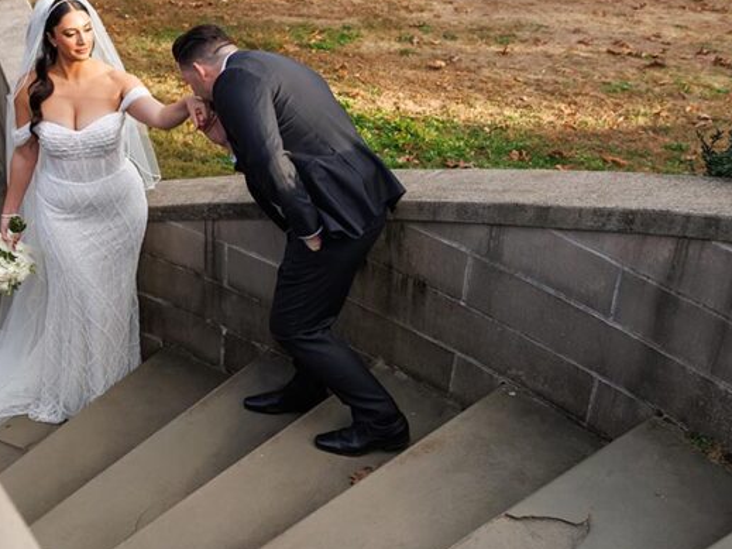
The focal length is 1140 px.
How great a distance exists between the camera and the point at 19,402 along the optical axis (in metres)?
6.57

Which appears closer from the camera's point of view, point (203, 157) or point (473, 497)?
point (473, 497)

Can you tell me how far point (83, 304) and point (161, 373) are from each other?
2.10 ft

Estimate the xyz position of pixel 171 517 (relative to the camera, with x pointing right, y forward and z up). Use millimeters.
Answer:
(-866, 5023, -1078)

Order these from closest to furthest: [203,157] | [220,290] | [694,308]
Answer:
[694,308]
[220,290]
[203,157]

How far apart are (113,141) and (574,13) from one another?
5936 mm

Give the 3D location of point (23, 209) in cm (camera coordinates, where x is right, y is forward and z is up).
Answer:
(-202, 653, 38)

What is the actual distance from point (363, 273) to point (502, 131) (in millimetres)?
2304

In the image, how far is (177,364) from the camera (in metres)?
6.73

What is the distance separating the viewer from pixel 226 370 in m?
6.57

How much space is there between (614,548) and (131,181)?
130 inches

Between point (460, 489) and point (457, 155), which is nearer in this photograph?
point (460, 489)

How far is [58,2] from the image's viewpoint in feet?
19.2

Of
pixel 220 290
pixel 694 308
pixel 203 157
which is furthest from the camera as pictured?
pixel 203 157

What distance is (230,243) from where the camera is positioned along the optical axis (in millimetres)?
6077

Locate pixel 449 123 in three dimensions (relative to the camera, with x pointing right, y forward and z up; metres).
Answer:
(0.56, 7.77, 1.03)

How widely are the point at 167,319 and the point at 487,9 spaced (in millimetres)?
5555

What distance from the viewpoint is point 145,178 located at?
645 cm

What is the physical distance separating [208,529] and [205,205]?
6.11ft

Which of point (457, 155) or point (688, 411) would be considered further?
point (457, 155)

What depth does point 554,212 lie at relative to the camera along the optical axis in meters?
4.81

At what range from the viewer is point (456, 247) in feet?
17.1

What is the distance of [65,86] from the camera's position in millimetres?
6039
